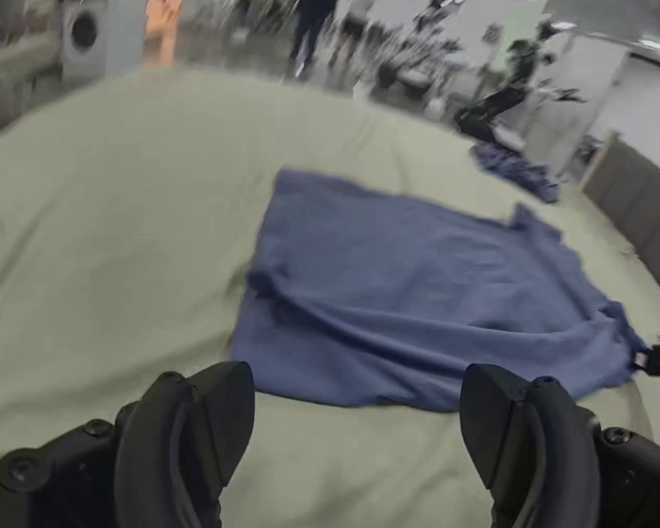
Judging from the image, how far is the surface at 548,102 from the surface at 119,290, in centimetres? approx 395.5 cm
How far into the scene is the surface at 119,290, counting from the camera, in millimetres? About 224 mm.
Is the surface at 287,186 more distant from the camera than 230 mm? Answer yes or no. yes
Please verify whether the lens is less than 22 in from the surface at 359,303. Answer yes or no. yes
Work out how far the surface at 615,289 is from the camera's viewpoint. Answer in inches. About 19.8 in from the camera.
